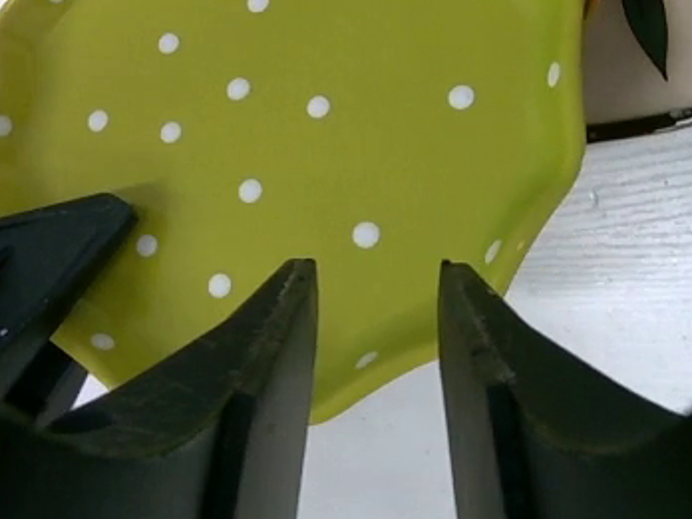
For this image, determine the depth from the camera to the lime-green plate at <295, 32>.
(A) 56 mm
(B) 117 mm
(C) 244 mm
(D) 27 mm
C
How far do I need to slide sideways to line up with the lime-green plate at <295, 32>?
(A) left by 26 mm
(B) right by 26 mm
A
